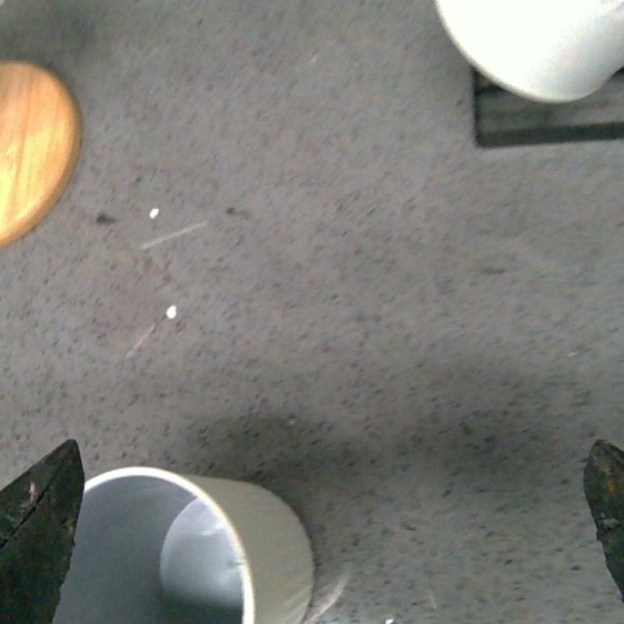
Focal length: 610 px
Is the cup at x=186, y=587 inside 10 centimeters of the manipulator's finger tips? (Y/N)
N

